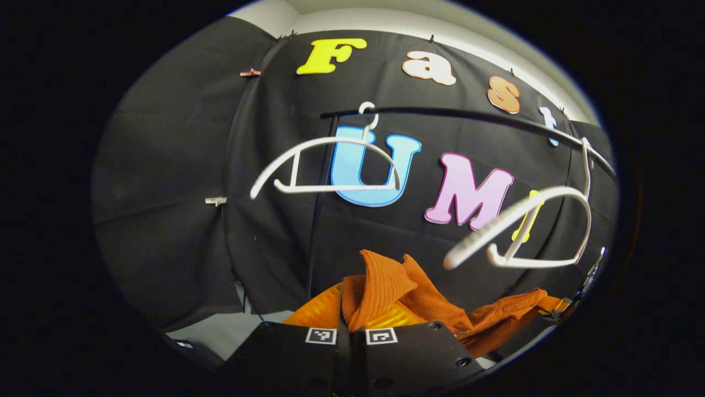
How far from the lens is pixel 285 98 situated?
1.933ft

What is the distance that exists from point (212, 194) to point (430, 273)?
104.5cm

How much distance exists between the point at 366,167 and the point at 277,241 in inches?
22.29

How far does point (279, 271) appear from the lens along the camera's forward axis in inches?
33.29

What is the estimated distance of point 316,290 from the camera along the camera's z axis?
0.80 metres

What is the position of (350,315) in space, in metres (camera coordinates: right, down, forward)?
(0.000, 0.074, 0.081)

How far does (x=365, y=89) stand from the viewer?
55.1cm

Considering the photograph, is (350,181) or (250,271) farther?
(250,271)

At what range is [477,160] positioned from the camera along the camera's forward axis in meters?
0.52

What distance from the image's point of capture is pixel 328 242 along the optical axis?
70.4 cm

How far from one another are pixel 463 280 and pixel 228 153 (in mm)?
1276

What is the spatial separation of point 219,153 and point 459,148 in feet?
3.21

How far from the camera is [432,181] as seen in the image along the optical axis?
22.91 inches

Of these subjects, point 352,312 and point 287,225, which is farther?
point 287,225

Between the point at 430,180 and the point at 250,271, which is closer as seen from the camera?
the point at 430,180

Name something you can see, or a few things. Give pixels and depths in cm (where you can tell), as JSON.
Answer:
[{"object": "black rail", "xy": [468, 116], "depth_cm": 18.0}, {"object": "white hanger", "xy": [529, 232]}, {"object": "orange ribbed garment", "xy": [435, 309]}]

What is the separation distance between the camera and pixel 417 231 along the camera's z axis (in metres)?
0.62

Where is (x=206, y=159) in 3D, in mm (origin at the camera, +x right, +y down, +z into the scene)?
(-606, -204, 538)
